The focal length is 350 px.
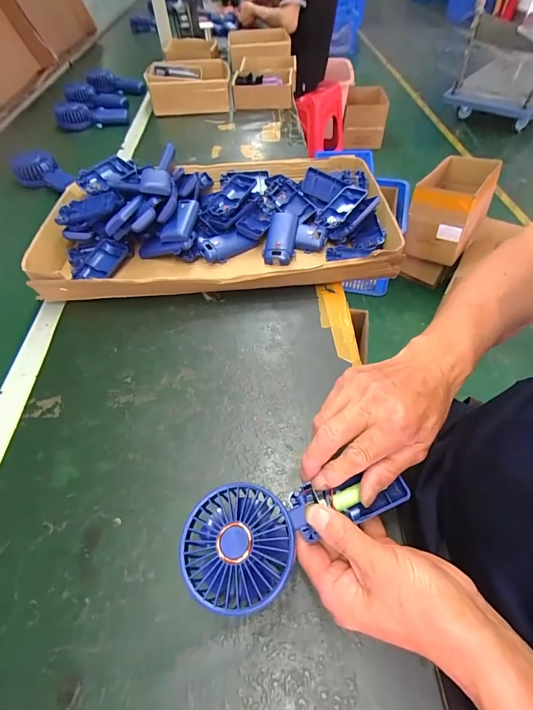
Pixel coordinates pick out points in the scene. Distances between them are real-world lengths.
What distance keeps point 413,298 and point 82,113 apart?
4.181 ft

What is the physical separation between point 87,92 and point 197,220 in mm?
860

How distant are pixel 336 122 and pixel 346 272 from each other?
1.957 meters

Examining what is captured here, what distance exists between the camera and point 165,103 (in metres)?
0.917

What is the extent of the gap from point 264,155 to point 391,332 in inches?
33.63

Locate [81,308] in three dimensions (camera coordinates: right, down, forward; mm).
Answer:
(-265, -67, 511)

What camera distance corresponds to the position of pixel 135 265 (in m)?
0.545

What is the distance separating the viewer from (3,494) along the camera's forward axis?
0.357 metres

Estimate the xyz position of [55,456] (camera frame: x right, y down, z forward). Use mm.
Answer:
(-223, 107, 377)

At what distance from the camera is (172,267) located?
537mm

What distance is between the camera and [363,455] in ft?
0.878

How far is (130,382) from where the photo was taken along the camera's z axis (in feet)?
1.392

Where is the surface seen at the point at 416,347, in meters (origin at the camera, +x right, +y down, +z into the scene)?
(0.137, -0.007, 0.317)

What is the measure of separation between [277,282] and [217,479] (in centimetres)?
27.2

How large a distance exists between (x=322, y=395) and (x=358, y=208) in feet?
1.112

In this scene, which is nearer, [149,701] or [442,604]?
[442,604]

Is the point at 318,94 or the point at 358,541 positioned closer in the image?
the point at 358,541

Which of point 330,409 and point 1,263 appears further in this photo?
point 1,263

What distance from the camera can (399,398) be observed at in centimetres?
26.5

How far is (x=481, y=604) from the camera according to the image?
0.226 meters

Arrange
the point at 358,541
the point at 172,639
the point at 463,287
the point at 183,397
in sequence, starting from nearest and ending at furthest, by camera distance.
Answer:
the point at 358,541 → the point at 172,639 → the point at 463,287 → the point at 183,397

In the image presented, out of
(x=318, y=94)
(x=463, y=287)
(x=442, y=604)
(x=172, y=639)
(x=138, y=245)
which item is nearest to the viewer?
(x=442, y=604)

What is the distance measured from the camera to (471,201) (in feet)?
3.985
